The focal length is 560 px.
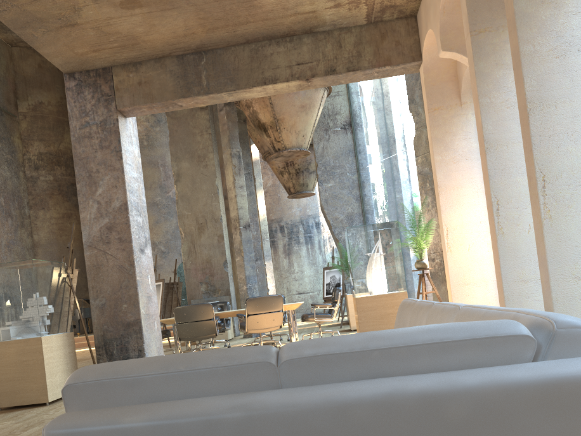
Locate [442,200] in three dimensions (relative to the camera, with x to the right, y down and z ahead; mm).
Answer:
(1749, -196, 6540)

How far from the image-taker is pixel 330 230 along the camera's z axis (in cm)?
1374

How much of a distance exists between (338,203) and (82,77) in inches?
284

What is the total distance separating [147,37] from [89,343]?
12.3 ft

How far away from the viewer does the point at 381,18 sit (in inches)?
265

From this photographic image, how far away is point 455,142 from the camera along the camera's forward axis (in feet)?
21.7

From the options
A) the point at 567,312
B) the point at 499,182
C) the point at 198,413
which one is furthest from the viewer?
the point at 499,182

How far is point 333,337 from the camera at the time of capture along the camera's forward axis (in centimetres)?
132

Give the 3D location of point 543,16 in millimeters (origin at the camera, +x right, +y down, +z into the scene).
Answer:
(1602, -1263, 3755)

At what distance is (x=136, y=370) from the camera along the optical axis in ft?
4.17

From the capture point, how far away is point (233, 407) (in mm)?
1129

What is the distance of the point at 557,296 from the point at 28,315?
25.9m

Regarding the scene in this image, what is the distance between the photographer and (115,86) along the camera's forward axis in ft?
22.8

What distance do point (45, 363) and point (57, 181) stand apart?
17.8 metres

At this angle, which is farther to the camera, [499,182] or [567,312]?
[499,182]

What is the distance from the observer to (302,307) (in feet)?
64.7

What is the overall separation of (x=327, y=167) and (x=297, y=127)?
2231mm

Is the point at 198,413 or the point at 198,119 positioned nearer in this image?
the point at 198,413

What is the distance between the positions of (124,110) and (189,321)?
3383 millimetres

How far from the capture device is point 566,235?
11.7ft

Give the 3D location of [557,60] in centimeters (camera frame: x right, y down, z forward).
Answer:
(169, -98, 371)

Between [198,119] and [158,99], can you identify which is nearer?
[158,99]

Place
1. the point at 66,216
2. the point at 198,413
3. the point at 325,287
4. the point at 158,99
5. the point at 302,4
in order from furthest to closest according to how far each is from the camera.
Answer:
the point at 66,216, the point at 325,287, the point at 158,99, the point at 302,4, the point at 198,413
